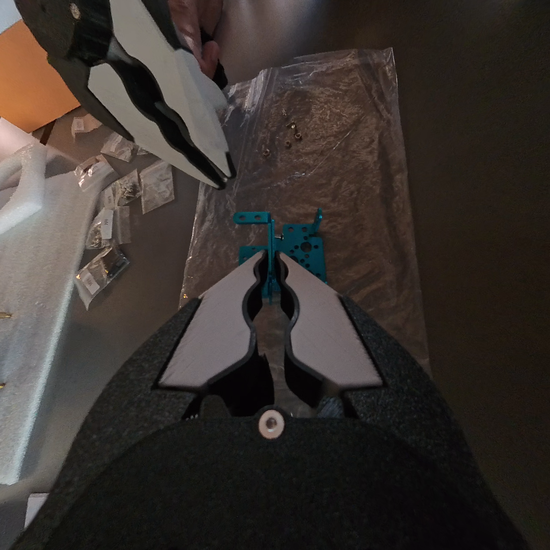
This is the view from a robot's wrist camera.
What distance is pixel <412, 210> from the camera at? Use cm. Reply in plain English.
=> Estimated at 15.7 cm.
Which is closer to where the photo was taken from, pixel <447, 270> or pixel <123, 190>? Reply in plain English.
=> That would be pixel <447, 270>.
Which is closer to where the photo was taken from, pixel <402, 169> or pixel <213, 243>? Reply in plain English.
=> The nearer one is pixel <402, 169>.
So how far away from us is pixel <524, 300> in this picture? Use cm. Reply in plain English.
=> 12.5 cm, roughly.
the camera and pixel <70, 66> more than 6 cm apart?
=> yes
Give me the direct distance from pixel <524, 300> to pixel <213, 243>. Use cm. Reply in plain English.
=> roughly 20.6 cm
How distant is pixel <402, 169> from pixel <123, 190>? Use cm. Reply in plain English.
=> roughly 27.1 cm
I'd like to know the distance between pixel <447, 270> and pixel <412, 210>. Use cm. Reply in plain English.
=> Roughly 4.6 cm.
